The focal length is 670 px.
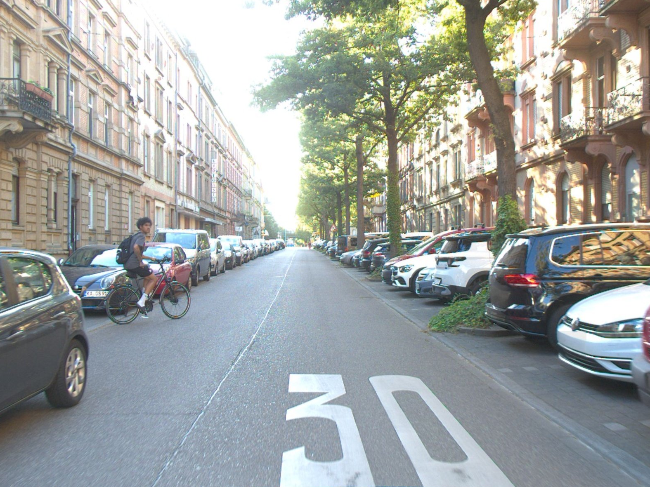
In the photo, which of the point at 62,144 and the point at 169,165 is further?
the point at 169,165

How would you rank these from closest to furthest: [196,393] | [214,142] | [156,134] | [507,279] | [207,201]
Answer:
1. [196,393]
2. [507,279]
3. [156,134]
4. [207,201]
5. [214,142]

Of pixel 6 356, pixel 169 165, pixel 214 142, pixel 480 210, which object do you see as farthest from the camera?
pixel 214 142

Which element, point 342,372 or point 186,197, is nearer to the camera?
point 342,372

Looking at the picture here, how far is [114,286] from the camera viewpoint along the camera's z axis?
12.9m

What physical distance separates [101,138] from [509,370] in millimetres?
26877

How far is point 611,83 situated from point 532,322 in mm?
17514

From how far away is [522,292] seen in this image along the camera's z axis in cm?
897

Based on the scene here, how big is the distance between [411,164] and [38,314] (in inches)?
2335

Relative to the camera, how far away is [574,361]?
279 inches

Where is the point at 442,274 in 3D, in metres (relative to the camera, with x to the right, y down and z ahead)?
(2.46, 0.62, 13.96)

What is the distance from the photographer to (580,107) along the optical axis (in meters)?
25.2

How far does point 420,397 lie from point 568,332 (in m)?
1.84

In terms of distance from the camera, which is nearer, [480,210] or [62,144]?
[62,144]

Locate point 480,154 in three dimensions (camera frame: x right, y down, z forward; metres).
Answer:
(9.19, -5.03, 39.30)

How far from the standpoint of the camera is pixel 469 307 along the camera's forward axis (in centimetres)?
1169

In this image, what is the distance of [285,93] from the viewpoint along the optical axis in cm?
2330

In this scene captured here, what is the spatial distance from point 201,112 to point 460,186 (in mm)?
28058

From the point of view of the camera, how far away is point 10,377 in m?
5.07

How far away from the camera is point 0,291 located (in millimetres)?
5448

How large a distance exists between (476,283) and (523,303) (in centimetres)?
471

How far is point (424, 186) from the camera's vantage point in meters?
57.7

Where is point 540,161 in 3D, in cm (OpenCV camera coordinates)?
(953, -344, 2932)
